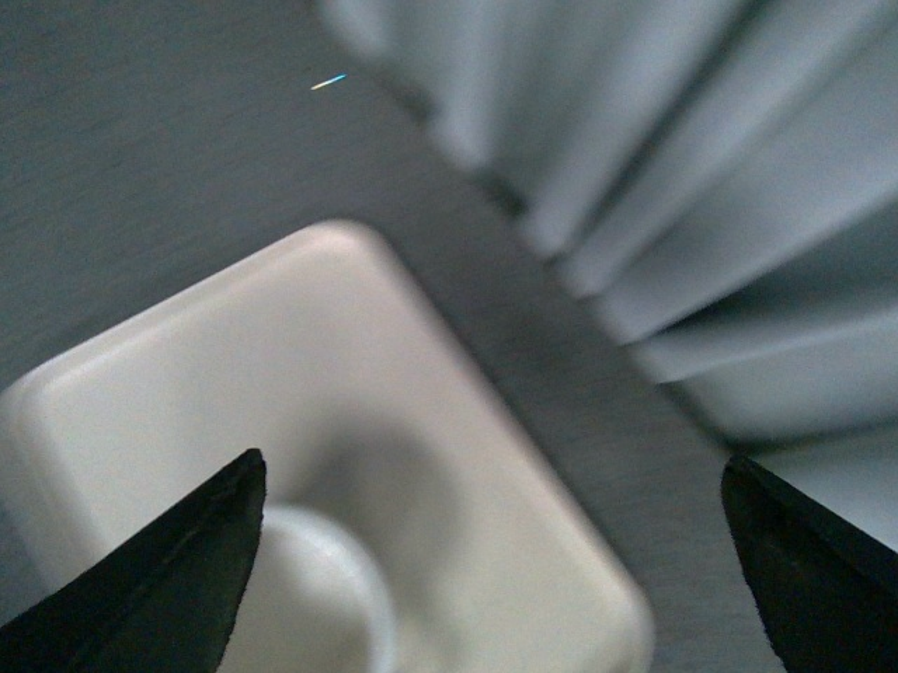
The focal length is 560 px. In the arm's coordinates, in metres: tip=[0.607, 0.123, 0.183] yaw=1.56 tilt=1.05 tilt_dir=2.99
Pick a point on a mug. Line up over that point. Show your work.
Mug: pixel (330, 589)
Going straight down, the gripper lands at: (359, 583)
Gap right in the picture ~ -0.013 m
Gap up in the picture ~ -0.003 m
Picture right, in the arm's axes = (cos(yaw), sin(yaw)) = (cos(1.56), sin(1.56)) = (0.011, 1.000)
Picture up, in the arm's axes = (-sin(yaw), cos(yaw)) = (-1.000, 0.011)
Move = gap right * picture right + gap up * picture up = -0.013 * (0.011, 1.000) + (-0.003) * (-1.000, 0.011) = (0.003, -0.013) m
Target = tip + move = (0.607, 0.123) + (0.003, -0.013) = (0.610, 0.110) m
Length of the move = sqrt(0.003**2 + (-0.013)**2) = 0.013 m
Lined up to begin with (within 0.02 m)? 0.013 < 0.02, so yes
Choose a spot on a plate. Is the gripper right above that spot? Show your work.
Plate: pixel (279, 365)
Going straight down, the gripper lands at: (359, 583)
Gap right in the picture ~ -0.053 m
Gap up in the picture ~ 0.108 m
Picture right, in the arm's axes = (cos(yaw), sin(yaw)) = (cos(1.56), sin(1.56)) = (0.011, 1.000)
Picture up, in the arm's axes = (-sin(yaw), cos(yaw)) = (-1.000, 0.011)
Move = gap right * picture right + gap up * picture up = -0.053 * (0.011, 1.000) + 0.108 * (-1.000, 0.011) = (-0.109, -0.052) m
Target = tip + move = (0.607, 0.123) + (-0.109, -0.052) = (0.498, 0.071) m
Length of the move = sqrt((-0.109)**2 + (-0.052)**2) = 0.121 m
Lined up (within 0.02 m)? 0.121 >= 0.02, so no
